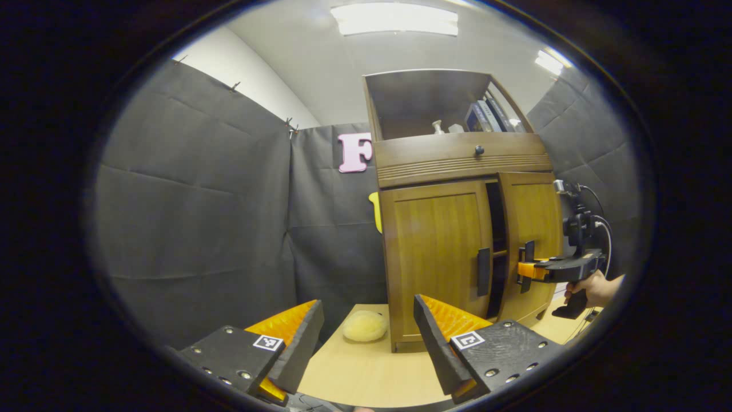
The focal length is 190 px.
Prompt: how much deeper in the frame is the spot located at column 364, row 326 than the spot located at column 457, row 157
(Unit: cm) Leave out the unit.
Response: 13.8

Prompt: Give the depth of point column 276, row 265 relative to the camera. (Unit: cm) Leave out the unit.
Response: 100.8

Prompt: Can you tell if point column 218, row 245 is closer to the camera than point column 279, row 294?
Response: yep

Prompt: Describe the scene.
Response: A wide fisheye view shows a brown wooden cabinet standing on a light wooden surface, with a rounded yellow object beside it. Black cloth covers the walls, and a pink letter F hangs on it. Black and orange gripper jaws reach in from the bottom, while a hand at the right holds another gripper-like device near a cabinet door.

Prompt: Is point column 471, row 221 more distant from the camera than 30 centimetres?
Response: yep

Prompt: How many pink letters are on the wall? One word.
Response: One

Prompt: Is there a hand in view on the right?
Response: Yes, part of a hand is visible at the right edge, holding a black device.

